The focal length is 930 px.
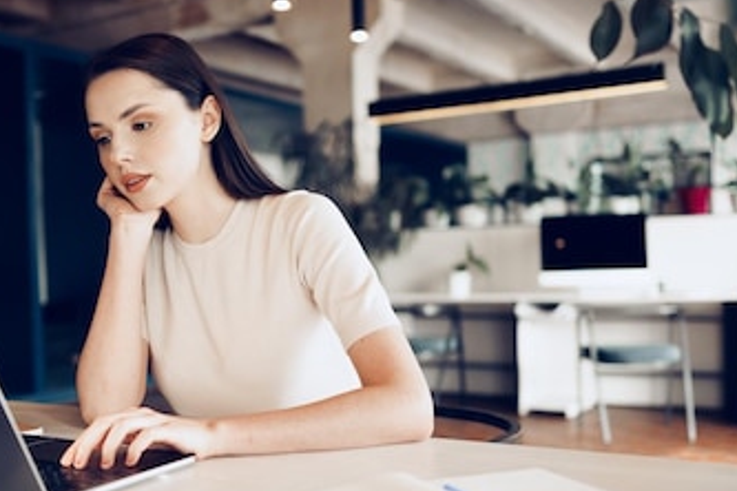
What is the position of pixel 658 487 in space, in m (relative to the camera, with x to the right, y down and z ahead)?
(0.28, 0.24, 0.94)

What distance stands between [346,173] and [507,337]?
186 centimetres

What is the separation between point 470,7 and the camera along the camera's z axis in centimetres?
907

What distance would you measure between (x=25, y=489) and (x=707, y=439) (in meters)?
5.29

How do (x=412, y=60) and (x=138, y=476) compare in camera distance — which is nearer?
(x=138, y=476)

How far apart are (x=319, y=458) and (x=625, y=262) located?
17.9ft

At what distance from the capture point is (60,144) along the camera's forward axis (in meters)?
8.91

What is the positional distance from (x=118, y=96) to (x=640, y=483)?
106 cm

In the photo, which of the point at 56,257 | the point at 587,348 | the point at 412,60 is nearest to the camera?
the point at 587,348

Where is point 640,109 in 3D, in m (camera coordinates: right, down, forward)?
(3.65, -1.83, 13.21)

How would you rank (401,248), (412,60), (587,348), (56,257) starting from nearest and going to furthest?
(587,348)
(401,248)
(56,257)
(412,60)

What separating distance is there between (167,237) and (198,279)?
0.15 metres

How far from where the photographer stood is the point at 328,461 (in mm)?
1110

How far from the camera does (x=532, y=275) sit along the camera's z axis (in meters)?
7.20

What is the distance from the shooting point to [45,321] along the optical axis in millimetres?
8452

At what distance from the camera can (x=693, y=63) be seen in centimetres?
82

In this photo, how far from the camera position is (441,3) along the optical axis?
8743mm

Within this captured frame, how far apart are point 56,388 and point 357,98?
325 centimetres

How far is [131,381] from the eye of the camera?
1665 millimetres

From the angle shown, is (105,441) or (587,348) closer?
(105,441)

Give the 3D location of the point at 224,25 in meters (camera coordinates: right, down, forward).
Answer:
(-1.06, -1.61, 6.86)

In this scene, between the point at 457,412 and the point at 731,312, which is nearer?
the point at 457,412

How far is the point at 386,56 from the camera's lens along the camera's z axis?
10.6 metres
